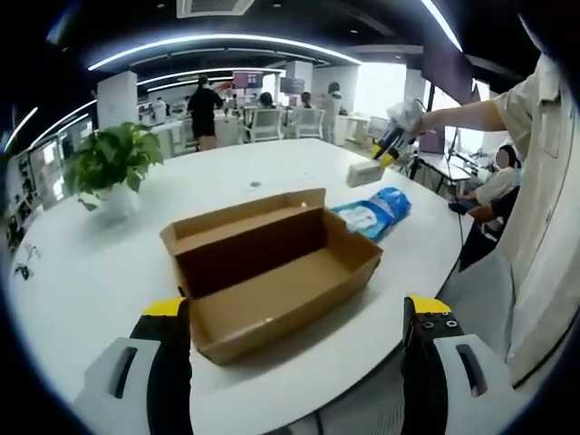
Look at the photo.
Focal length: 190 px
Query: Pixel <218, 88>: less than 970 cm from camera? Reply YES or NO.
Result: YES
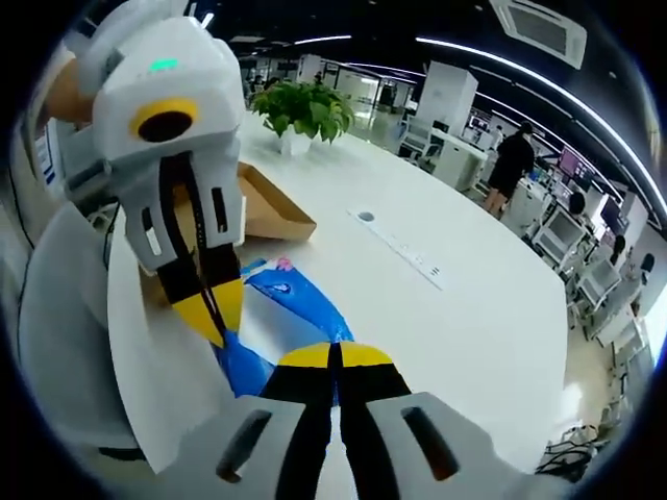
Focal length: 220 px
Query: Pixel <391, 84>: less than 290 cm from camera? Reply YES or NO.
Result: NO
